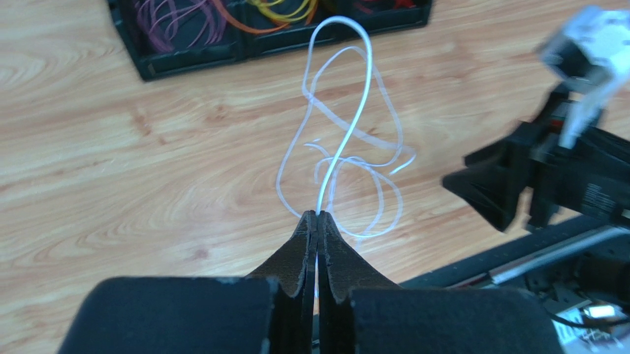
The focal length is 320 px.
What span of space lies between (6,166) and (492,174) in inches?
19.37

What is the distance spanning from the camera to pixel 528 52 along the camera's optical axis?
1.587 ft

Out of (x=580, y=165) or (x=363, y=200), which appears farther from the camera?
(x=363, y=200)

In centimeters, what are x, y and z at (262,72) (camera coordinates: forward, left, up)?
(40.5, 7.2, 13.7)

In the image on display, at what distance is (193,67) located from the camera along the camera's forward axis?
0.359m

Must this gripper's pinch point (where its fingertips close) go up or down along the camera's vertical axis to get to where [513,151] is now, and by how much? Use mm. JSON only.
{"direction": "up", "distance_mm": 39}

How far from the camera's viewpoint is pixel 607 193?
20.8 cm

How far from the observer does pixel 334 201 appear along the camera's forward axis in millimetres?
413

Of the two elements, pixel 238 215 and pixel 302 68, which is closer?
pixel 238 215

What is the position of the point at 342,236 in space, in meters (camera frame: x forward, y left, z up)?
(0.413, -0.030, -0.072)

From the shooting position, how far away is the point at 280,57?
411mm

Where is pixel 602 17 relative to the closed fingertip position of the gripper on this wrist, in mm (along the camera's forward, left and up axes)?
(34, -165, 113)

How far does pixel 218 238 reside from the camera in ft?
1.260

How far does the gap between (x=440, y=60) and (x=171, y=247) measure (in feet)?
1.430

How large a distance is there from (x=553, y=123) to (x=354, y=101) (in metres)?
0.246

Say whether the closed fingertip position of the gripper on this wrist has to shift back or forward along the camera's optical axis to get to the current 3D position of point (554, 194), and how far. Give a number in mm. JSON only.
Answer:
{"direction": "forward", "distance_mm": 81}

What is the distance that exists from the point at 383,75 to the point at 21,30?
0.430 meters

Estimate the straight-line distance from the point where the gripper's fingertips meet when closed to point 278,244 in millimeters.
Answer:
260

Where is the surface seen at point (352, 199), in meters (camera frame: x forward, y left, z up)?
(0.418, -0.043, -0.025)

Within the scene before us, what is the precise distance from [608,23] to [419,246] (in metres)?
0.309

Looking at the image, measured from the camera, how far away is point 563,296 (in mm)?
454

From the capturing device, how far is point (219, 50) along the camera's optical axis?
0.356 metres

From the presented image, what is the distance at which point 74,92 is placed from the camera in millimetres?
363

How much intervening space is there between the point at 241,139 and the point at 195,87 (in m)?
0.085

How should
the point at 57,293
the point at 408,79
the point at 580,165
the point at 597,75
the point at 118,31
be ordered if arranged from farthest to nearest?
the point at 408,79 > the point at 57,293 > the point at 118,31 > the point at 580,165 > the point at 597,75

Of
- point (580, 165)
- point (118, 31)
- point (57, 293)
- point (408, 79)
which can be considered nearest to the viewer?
point (580, 165)
